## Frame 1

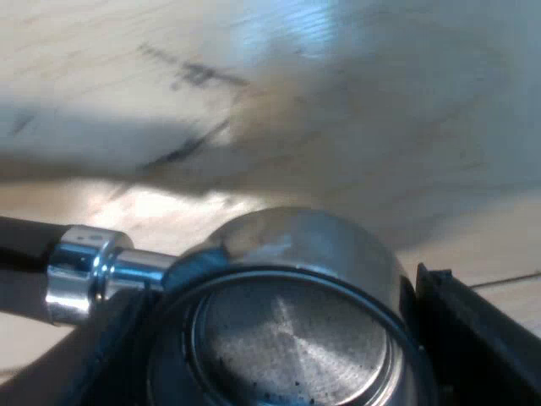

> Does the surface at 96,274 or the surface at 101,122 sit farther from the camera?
The surface at 101,122 is further.
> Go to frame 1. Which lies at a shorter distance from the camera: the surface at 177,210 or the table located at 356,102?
The table located at 356,102 is closer.
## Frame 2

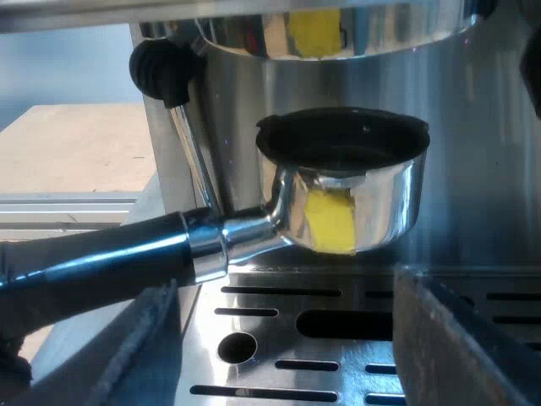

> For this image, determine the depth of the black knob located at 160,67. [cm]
The black knob located at 160,67 sits about 22.9 cm away.
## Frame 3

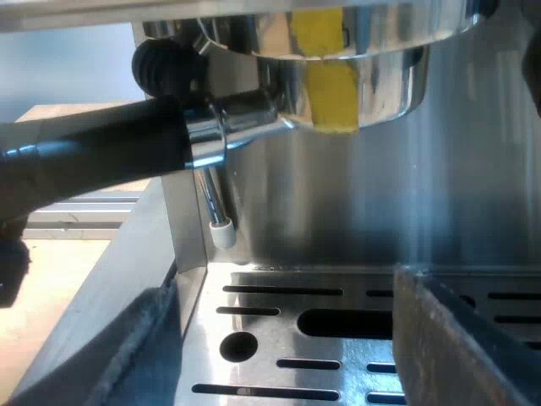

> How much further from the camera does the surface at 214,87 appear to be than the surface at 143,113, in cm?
The surface at 214,87 sits 8.2 cm further back.
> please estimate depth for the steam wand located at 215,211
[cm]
It's 27.6 cm away.
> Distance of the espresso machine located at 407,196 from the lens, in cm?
It's roughly 26.7 cm from the lens.
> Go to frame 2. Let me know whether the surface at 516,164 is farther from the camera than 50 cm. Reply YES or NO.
NO
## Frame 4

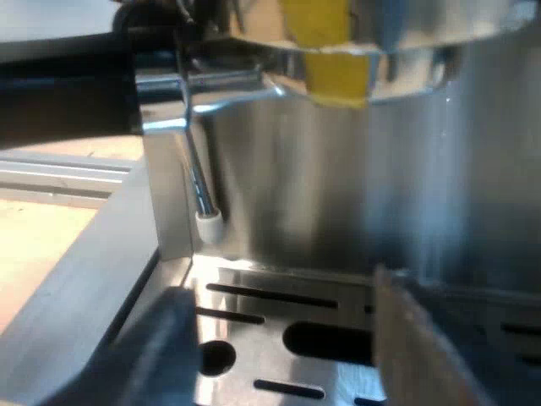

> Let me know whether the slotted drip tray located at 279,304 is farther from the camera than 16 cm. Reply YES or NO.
YES
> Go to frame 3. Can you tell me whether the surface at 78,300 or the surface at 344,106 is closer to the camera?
The surface at 344,106 is closest.
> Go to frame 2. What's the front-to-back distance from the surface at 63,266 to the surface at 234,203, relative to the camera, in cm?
By about 11.9 cm.
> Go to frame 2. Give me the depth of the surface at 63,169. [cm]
Its depth is about 53.5 cm.
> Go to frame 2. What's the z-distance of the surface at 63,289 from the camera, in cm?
15.9 cm.
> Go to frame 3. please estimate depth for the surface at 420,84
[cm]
Roughly 17.0 cm.
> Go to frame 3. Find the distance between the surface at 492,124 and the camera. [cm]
24.4 cm.
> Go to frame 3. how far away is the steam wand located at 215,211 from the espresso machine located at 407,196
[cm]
Looks like 10.0 cm.
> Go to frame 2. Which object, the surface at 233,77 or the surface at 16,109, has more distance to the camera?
The surface at 16,109 is the farther one.
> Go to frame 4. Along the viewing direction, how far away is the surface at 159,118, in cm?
I'd say 14.3 cm.
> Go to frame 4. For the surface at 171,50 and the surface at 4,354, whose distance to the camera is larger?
Looks like the surface at 4,354.
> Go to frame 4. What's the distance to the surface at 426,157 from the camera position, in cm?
22.1 cm.
